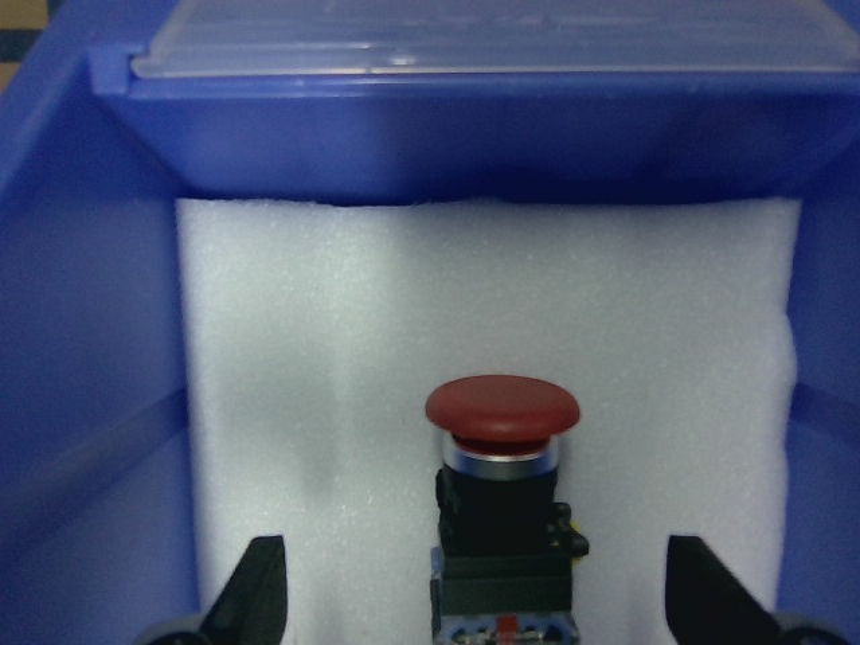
The red button at (500, 409) is located 1.6 in from the end effector's fingertips.
